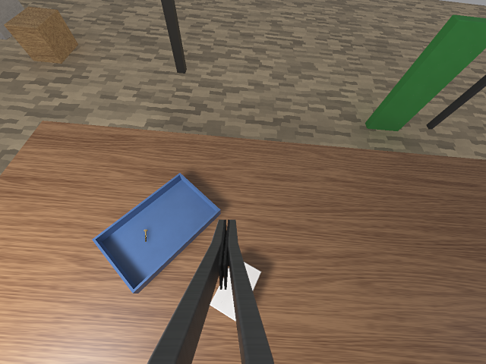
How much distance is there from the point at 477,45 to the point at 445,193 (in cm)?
127.7

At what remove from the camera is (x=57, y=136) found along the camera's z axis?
0.525 metres

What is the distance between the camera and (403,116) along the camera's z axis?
61.83 inches

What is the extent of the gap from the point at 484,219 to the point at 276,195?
519mm

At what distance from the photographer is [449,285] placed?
41.0cm

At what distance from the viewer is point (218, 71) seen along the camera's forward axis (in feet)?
6.430

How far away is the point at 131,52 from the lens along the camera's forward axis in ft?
6.607

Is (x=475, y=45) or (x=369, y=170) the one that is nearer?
(x=369, y=170)

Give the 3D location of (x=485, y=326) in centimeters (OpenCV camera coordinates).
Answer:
(46.3, 27.6, 37.8)

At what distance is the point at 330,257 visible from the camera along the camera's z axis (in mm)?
421

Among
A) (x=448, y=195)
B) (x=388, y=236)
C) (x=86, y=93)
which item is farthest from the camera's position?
(x=86, y=93)

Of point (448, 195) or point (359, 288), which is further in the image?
point (448, 195)

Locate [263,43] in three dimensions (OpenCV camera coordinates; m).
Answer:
(0.239, -1.589, 2.273)

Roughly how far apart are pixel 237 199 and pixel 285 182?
0.134 m

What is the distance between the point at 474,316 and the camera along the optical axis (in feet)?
1.264

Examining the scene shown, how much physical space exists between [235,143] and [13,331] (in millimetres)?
552

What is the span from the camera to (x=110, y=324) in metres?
0.341
